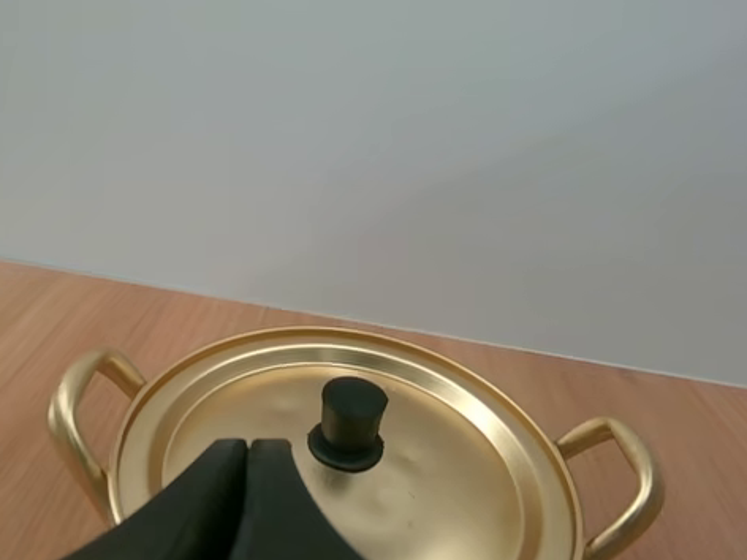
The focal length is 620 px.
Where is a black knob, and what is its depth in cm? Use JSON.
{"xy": [347, 443], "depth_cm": 21.6}
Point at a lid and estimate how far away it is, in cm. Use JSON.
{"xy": [462, 511], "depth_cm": 21.4}
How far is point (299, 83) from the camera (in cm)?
36.5
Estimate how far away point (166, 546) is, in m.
0.075
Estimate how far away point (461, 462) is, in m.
0.236
